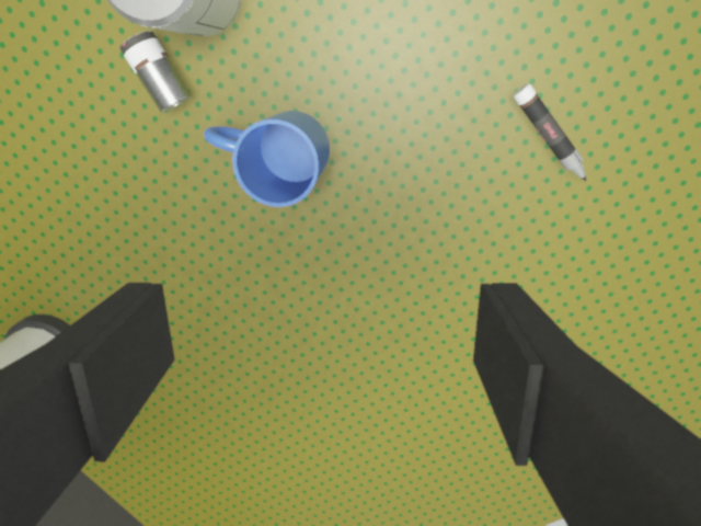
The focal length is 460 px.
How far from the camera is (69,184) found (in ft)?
1.599

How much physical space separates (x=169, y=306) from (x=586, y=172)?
1.528 feet

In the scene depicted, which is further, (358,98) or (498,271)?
(498,271)

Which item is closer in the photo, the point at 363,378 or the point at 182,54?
the point at 182,54

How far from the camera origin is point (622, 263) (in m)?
0.478

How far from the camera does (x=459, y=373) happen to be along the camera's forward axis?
0.544m

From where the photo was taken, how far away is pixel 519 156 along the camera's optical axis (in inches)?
17.49

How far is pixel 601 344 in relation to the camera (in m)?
0.516

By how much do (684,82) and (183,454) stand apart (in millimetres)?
699

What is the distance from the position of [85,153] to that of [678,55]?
56.2 cm

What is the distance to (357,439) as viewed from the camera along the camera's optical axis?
23.37 inches

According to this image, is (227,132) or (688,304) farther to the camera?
(688,304)

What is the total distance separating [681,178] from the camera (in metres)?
0.442

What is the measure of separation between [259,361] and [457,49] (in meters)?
0.396

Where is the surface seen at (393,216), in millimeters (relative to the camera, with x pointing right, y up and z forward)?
(44, 48, 476)

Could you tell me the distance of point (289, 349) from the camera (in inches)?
21.55

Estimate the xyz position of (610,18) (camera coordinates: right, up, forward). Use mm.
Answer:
(221, 208, 395)
